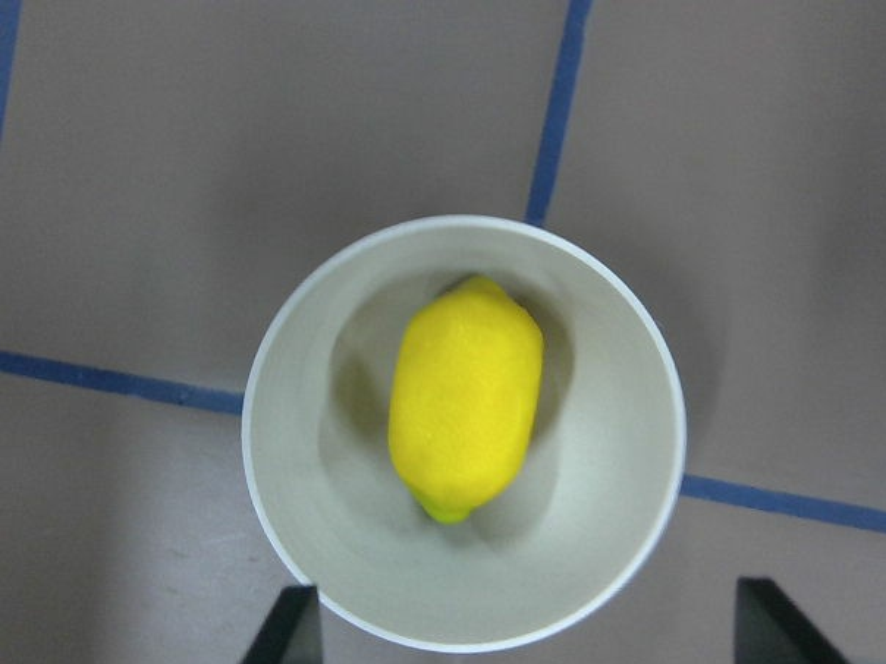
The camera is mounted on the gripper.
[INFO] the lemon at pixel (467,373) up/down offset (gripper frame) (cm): up by 4.0
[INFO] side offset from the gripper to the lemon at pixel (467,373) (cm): left by 1.4
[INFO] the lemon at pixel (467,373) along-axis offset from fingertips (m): 0.093
